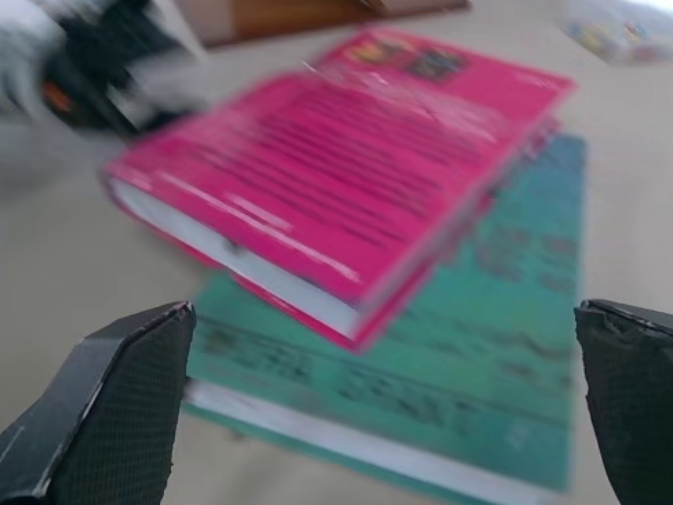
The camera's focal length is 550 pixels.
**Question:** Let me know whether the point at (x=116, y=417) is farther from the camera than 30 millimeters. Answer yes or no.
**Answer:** Yes.

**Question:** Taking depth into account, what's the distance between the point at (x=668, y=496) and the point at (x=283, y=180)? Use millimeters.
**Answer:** Straight line: 221 millimeters.

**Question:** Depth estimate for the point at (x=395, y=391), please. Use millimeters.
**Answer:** About 219 millimeters.

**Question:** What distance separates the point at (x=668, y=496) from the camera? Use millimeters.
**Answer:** Maybe 71 millimeters.

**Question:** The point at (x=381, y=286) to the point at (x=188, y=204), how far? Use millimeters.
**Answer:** roughly 101 millimeters

